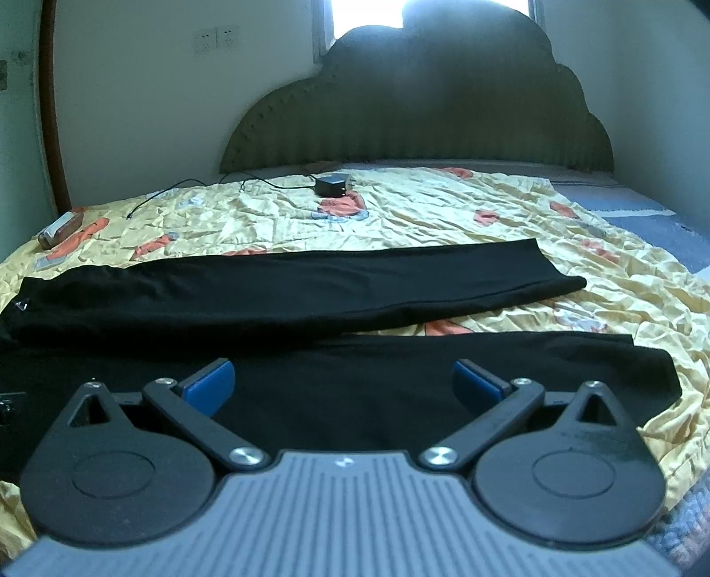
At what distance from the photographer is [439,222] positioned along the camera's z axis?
20.95 inches

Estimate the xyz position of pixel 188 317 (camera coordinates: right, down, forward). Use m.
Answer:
(-0.147, 0.035, 0.290)

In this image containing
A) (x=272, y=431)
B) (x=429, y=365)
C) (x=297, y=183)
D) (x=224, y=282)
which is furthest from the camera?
(x=297, y=183)

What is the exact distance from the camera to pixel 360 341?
0.932ft

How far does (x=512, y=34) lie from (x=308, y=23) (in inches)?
35.94

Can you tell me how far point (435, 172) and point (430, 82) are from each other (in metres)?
0.55

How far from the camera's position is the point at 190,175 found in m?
1.14

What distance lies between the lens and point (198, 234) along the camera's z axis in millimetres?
517

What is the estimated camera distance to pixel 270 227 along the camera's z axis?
0.53m

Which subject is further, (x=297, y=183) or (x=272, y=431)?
(x=297, y=183)

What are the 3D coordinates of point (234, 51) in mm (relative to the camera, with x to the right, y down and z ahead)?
(-397, -846, 958)

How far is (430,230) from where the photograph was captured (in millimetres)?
504

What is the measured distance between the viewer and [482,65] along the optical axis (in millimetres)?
1098

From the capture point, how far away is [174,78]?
37.43 inches

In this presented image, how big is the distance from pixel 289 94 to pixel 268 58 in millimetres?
173

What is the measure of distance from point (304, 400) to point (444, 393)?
10.4cm

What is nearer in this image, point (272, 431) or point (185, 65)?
point (272, 431)
